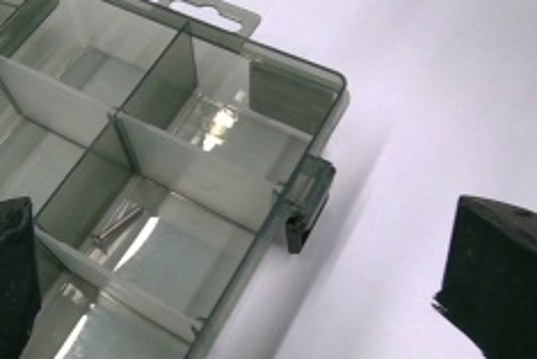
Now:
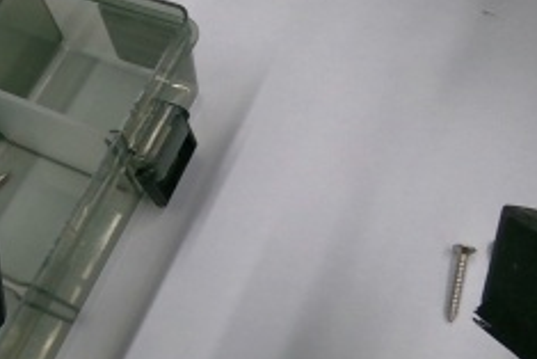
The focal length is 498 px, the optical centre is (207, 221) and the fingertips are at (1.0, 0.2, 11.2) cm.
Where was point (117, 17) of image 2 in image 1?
[267, 74]
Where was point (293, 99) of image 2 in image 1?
[415, 164]
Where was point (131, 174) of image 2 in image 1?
[282, 222]
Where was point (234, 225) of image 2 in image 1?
[360, 277]
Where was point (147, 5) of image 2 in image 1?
[304, 69]
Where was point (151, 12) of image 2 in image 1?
[307, 76]
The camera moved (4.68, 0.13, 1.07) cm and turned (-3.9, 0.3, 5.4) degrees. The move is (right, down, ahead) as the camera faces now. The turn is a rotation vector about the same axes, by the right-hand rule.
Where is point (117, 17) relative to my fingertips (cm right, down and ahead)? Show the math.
Same point in image 1: (267, 74)
Lens distortion: small
Corrected for the turn = (267, 74) rotated by (3.9, -0.3, -5.4) degrees = (250, 31)
Parallax in x = 250 - 117 = 133 px
Pixels from centre = 250 - 207 = 43 px
Depth = (focal length * move right - pixels from centre * move ahead) / parallax = (498 * 4.68 - 43 * 1.07) / 133 = (2330.64 - 46.01) / 133 = 2284.63 / 133 = 17.2 cm
Right of the camera = (x - centre x) * depth / focal length = (117 - 207) * 17.2 / 498 = -3.1 cm
Down from the camera = (y - centre y) * depth / focal length = (17 - 221) * 17.2 / 498 = -7.0 cm
From the fingertips = (right, down, depth) - fingertips = (-3.1, -7.0, 17.2) - (1.0, 0.2, 11.2) = (-4.1, -7.2, 6.0) cm
If I closed now, would that point be between the fingertips? no
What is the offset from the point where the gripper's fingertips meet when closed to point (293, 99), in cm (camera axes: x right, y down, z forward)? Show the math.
Same point in image 1: (415, 164)
Lens distortion: small
Corrected for the turn = (415, 164) rotated by (3.9, -0.3, -5.4) degrees = (406, 110)
Parallax in x = 406 - 293 = 113 px
Pixels from centre = 406 - 207 = 199 px
Depth = (focal length * move right - pixels from centre * move ahead) / parallax = (498 * 4.68 - 199 * 1.07) / 113 = (2330.64 - 212.93) / 113 = 2117.71 / 113 = 18.7 cm
Right of the camera = (x - centre x) * depth / focal length = (293 - 207) * 18.7 / 498 = 3.2 cm
Down from the camera = (y - centre y) * depth / focal length = (99 - 221) * 18.7 / 498 = -4.6 cm
From the fingertips = (right, down, depth) - fingertips = (3.2, -4.6, 18.7) - (1.0, 0.2, 11.2) = (2.2, -4.8, 7.5) cm
If I closed now, would that point be between the fingertips? no
